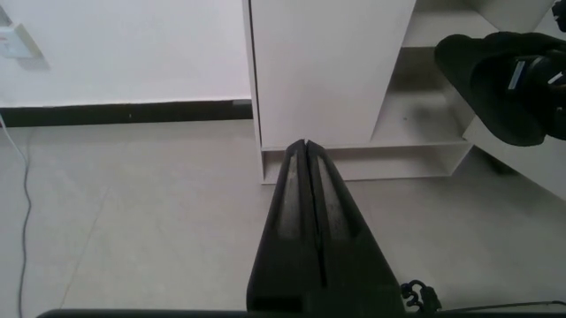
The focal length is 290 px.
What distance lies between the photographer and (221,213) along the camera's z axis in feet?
2.144

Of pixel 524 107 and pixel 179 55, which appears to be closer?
pixel 524 107

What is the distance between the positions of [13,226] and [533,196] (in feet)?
3.991

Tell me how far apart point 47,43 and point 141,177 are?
36.7 cm

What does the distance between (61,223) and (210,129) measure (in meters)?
0.406

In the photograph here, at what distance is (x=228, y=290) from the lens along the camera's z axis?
0.554 metres

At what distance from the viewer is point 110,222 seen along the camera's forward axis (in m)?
0.638

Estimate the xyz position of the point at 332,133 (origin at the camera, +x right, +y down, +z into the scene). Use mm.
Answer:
(103, -57, 577)

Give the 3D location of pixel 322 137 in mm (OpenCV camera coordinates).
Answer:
(83, -51, 584)

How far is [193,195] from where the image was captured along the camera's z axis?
0.681 meters

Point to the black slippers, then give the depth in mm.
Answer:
(504, 84), 338 mm

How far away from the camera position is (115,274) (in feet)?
1.863

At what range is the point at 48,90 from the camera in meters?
0.731

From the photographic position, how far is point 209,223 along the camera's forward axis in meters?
0.638

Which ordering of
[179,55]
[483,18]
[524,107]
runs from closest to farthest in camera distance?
1. [524,107]
2. [483,18]
3. [179,55]

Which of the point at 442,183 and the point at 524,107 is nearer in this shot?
the point at 524,107

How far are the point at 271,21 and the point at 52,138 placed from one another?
2.386ft

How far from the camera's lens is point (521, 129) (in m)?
0.325
